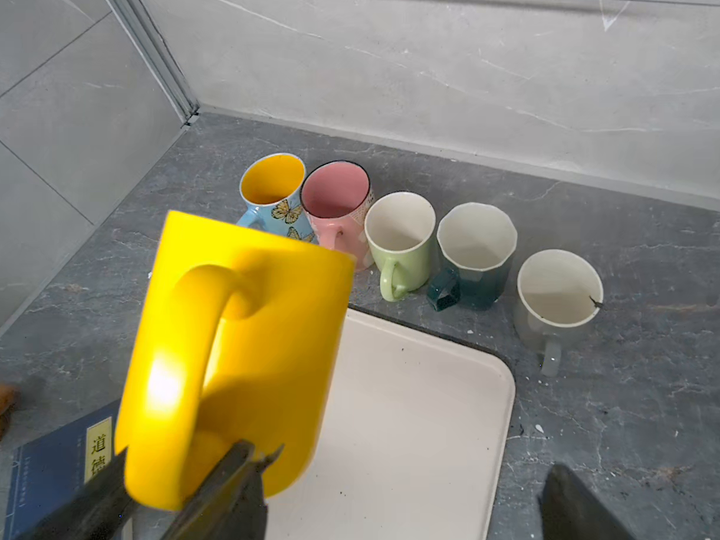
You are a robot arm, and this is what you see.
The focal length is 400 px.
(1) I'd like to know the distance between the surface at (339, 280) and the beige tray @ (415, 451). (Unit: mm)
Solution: Roughly 340 mm
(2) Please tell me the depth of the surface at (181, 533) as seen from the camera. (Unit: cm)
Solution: Roughly 7.7 cm
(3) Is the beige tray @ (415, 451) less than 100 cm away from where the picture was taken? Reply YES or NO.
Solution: YES
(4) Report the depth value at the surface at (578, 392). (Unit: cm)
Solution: Roughly 41.6 cm
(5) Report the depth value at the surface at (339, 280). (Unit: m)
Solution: Roughly 0.139 m
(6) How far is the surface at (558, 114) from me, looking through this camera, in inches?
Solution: Roughly 20.2 in
